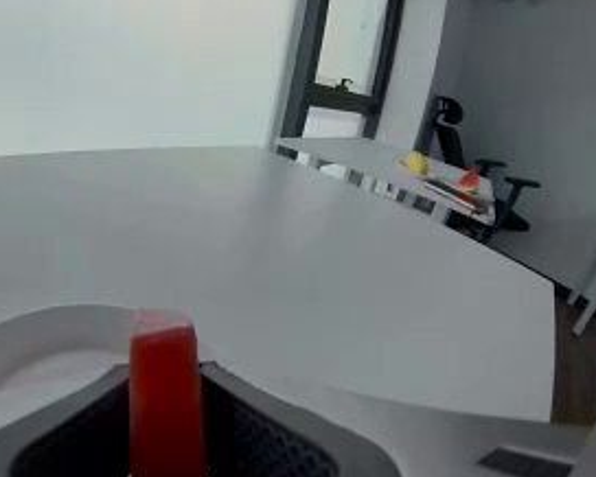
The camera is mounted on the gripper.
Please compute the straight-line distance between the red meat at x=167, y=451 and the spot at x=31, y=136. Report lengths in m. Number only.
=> 0.867
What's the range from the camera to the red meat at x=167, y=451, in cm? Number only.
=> 7.0
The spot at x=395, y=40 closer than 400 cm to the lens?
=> yes
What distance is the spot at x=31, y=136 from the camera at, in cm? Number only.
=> 60.5
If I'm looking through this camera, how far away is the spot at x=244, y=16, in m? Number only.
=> 1.008
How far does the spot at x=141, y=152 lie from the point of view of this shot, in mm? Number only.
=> 513
